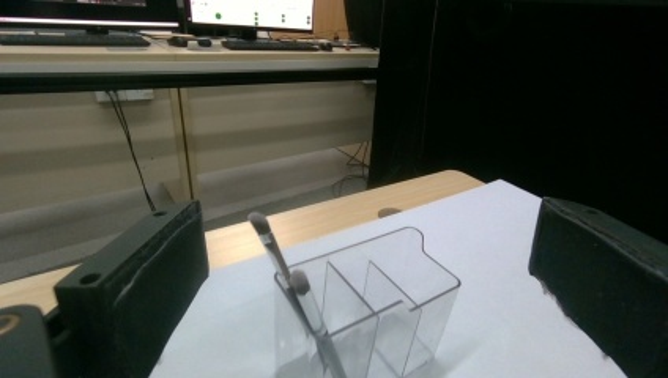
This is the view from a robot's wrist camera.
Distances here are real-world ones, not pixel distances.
Q1. I'm wondering how far the spot at (344, 106) is from the spot at (610, 304).
A1. 1.764 m

Q2. How far back from the lens is the spot at (262, 344)?
A2. 0.291 m

Q3. Which of the spot at (547, 333) and the spot at (350, 117) is the camera farther from?
A3. the spot at (350, 117)

Q4. From where the camera is, is the spot at (122, 151) the more distant one compared to the spot at (564, 188)? True or false?
A4. true

Q5. How far from the camera would you say the spot at (344, 106) is?
A5. 1.774 m

Q6. What distance separates the spot at (610, 304) from the camera?
A6. 0.069 m

Q7. Work out how far the spot at (547, 333) is from the spot at (564, 188).
A7. 0.870 m

